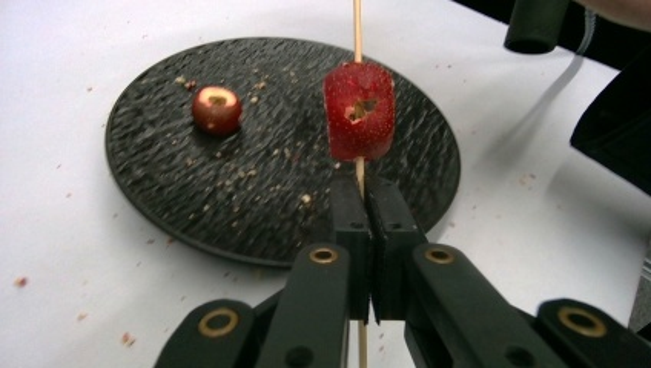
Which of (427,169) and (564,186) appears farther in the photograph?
(564,186)

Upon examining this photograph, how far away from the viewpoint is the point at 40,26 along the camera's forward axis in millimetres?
272

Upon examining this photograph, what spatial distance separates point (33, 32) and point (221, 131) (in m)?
0.203

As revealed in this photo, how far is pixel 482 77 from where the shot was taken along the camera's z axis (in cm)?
33.5

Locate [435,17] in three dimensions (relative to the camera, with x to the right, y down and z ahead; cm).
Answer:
(14.1, -21.5, 42.7)

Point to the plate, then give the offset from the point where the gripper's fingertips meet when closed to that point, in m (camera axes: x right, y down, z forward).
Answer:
(231,207), offset (-0.056, 0.004, 0.051)

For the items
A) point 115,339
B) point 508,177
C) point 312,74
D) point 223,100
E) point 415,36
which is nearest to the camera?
point 115,339

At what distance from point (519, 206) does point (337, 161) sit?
0.408ft

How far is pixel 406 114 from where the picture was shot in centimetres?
24.0

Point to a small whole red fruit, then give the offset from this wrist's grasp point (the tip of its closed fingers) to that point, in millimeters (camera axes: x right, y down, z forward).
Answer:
(215, 109), offset (-74, -51, 80)

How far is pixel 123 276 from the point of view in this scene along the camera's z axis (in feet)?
0.487

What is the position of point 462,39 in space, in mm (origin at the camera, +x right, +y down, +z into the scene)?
(163, -173, 394)

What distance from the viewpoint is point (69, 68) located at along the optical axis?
24.2 centimetres

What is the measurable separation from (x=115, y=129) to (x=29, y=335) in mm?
100

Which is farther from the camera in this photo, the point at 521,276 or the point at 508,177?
the point at 508,177

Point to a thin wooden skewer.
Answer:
[356,29]

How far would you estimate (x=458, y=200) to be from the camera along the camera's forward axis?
21.3 centimetres

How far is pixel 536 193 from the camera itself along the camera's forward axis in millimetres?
228

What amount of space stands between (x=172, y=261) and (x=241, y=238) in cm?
3.8

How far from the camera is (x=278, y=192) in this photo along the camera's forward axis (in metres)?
0.182
